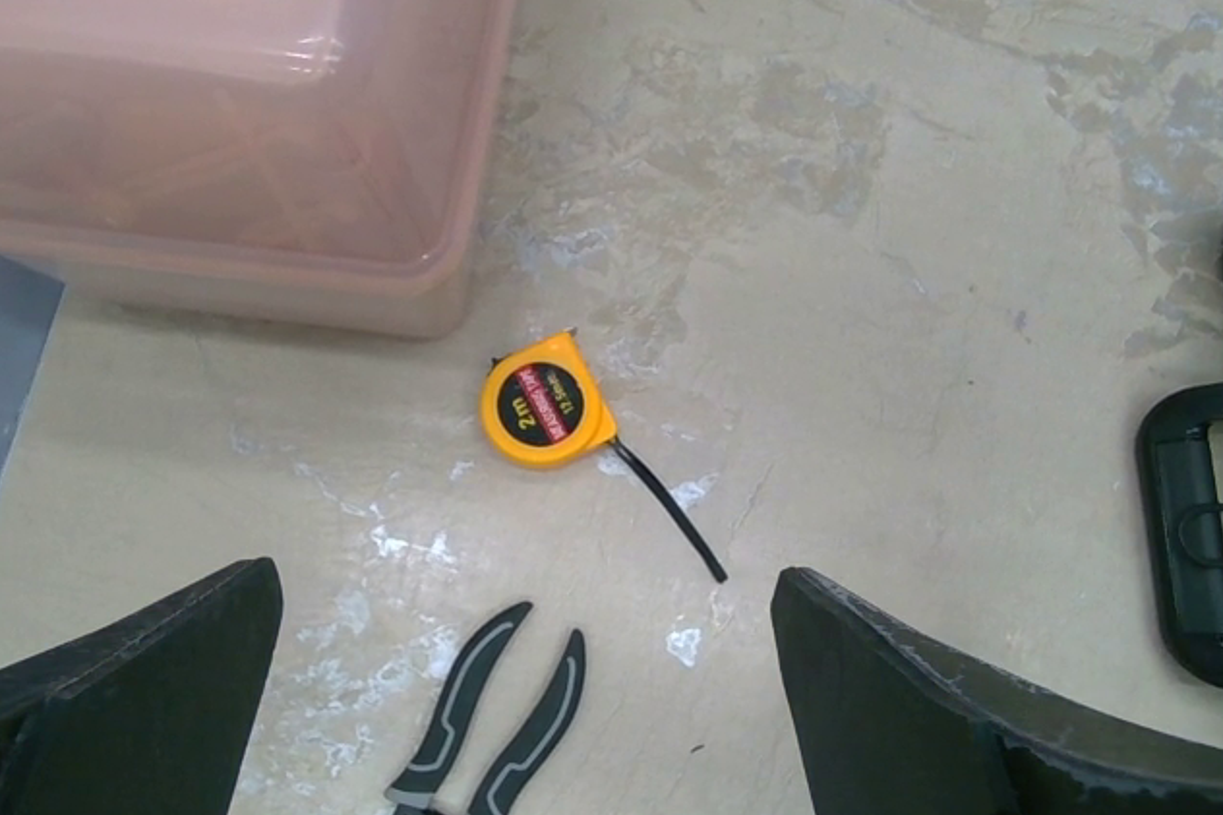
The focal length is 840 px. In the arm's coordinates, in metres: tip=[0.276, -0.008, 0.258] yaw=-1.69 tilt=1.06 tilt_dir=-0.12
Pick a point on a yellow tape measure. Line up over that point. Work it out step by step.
Yellow tape measure: pixel (546, 417)
Going straight down, the gripper lands at: (550, 610)
Error right in the image ≈ -0.001 m
Error up in the image ≈ 0.087 m
Image right, in the arm's axes = (cos(yaw), sin(yaw)) = (cos(-1.69), sin(-1.69)) = (-0.119, -0.993)
Image up, in the arm's axes = (-sin(yaw), cos(yaw)) = (0.993, -0.119)
Move = error right × image right + error up × image up = -0.001 × (-0.119, -0.993) + 0.087 × (0.993, -0.119) = (0.087, -0.009) m
Goal = tip + move = (0.276, -0.008) + (0.087, -0.009) = (0.363, -0.017) m
Distance to move = √(0.087² + (-0.009)²) = 0.087 m
Lined up before moving (within 0.02 m)? 0.087 ≥ 0.02, so no
